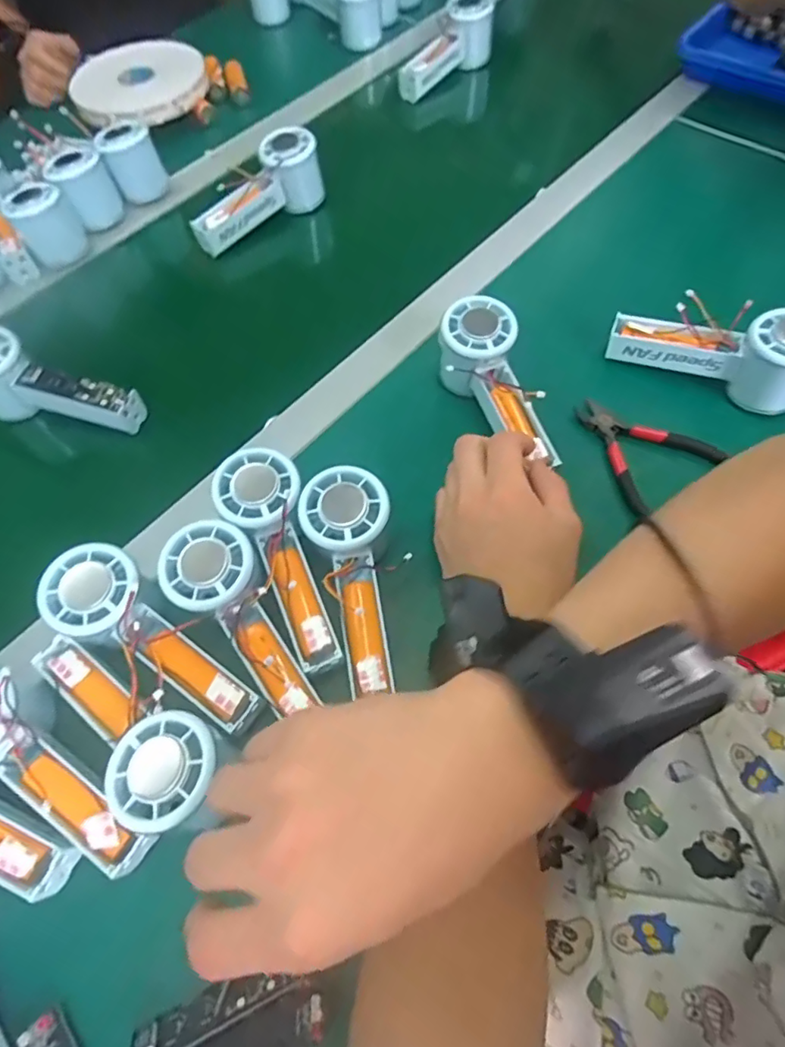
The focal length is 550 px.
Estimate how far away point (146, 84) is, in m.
0.657
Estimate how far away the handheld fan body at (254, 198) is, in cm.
57.1
